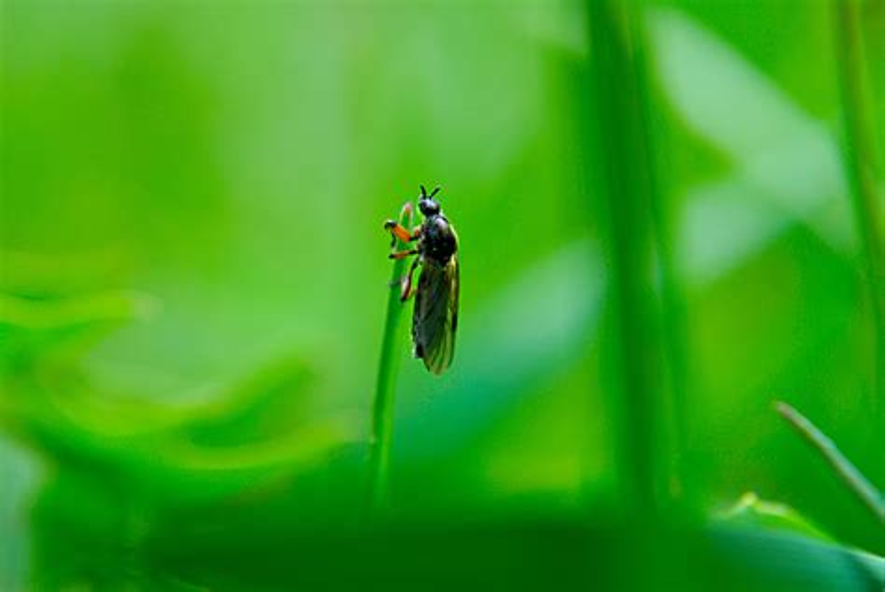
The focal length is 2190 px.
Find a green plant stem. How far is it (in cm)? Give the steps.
Pixel: (385, 387)
Edges: (374, 510), (407, 204)
Size in the image = √((407 - 374)² + (510 - 204)²) = 308 px
Physical size ≈ 1.3 cm
Distance from the camera = focal length × physical size / size in the image = 2190 × 1.3 / 308 = 9.2 cm
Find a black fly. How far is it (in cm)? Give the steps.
Pixel: (432, 282)
Edges: (422, 185), (437, 372)
Size in the image = √((437 - 422)² + (372 - 185)²) = 188 px
Physical size ≈ 1.1 cm
Distance from the camera = focal length × physical size / size in the image = 2190 × 1.1 / 188 = 12.8 cm
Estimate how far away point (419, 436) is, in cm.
12.7
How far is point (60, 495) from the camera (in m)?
0.112
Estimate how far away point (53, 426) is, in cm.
10.9
